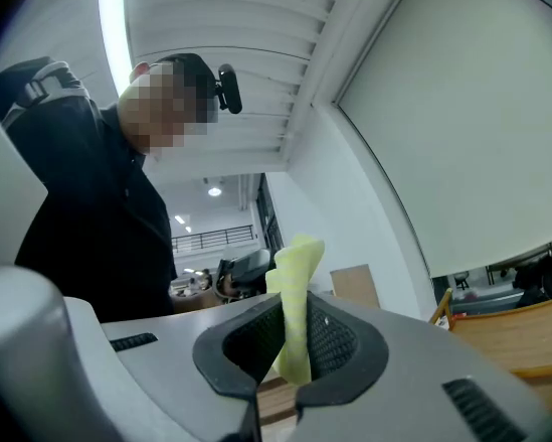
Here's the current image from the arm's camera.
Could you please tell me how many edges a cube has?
Twelve edges
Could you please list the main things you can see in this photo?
I can see a person in dark clothing, a gripper with black jaws, a cloth, white walls, a ceiling with lights, a railing and some wooden furniture.
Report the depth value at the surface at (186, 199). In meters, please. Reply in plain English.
Approximately 5.81 meters.
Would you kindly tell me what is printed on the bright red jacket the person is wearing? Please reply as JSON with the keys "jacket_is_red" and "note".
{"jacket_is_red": false, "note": "The person's top is dark, not bright red."}
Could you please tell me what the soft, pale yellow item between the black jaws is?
It appears to be a piece of cloth held by the gripper.
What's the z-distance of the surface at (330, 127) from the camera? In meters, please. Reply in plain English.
Maybe 1.19 meters.
